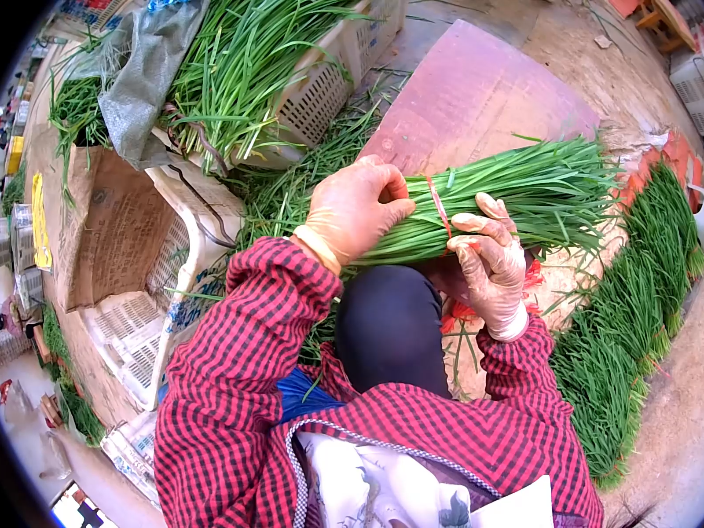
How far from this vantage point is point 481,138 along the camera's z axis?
0.346 metres

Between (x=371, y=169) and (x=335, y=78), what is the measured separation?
37.8cm

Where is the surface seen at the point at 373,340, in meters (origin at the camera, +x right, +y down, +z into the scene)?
(0.021, 0.079, 0.269)

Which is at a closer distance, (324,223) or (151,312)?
(324,223)

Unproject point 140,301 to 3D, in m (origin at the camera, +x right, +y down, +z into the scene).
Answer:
(-0.868, 0.153, 0.841)

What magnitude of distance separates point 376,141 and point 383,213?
0.183 metres

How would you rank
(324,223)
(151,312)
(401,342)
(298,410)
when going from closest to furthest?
(324,223) < (401,342) < (298,410) < (151,312)

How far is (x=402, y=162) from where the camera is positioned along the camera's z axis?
1.237 ft

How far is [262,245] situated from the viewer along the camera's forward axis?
0.720 feet

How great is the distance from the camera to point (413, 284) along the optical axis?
0.290 meters

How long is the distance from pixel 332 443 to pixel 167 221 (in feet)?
3.107

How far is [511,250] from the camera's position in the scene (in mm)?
255

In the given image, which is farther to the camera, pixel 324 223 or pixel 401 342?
pixel 401 342

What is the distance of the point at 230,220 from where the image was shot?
558mm

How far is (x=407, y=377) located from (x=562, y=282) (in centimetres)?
66.7

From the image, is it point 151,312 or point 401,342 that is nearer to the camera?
point 401,342

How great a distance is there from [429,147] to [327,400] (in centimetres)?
40.3

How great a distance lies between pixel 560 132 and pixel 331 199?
0.397 m

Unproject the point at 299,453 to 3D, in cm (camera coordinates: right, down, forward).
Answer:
(-5.5, 18.1, 20.9)

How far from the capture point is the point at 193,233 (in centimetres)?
40.5

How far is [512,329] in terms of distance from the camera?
0.898ft

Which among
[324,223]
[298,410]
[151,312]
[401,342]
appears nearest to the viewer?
[324,223]

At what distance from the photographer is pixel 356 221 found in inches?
9.42
